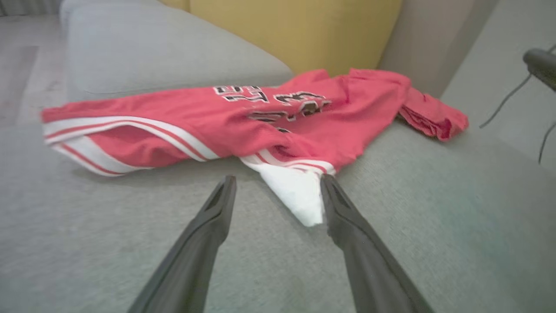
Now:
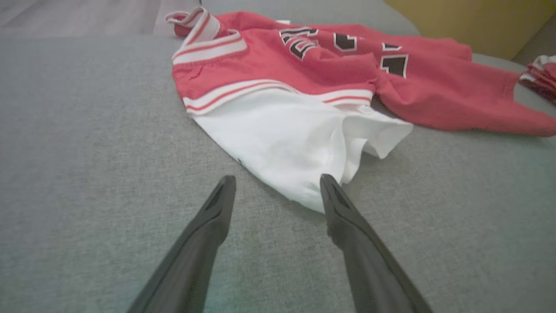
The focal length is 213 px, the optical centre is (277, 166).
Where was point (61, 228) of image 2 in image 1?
out of view
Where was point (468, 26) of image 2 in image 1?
[326, 59]
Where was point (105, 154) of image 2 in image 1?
out of view
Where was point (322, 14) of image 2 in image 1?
[188, 69]
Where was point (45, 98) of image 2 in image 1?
out of view
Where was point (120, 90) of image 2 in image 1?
out of view
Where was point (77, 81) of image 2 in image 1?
out of view
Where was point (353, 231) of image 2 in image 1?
on the gripper
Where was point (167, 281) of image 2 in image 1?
on the gripper
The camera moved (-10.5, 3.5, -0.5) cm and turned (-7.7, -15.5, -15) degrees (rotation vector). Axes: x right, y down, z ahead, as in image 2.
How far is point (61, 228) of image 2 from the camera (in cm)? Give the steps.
Same point in image 1: out of view, so can't triangulate
Depth ≈ 10.3 cm
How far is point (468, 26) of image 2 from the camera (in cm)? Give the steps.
Same point in image 1: (326, 59)
Lens distortion: too large to triangulate
Depth ≈ 51.7 cm
